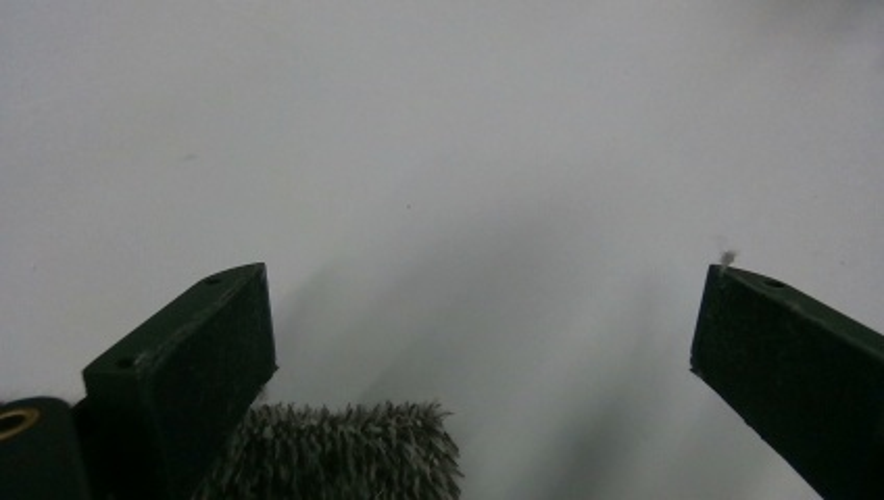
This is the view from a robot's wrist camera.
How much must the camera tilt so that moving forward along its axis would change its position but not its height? Roughly 60 deg.
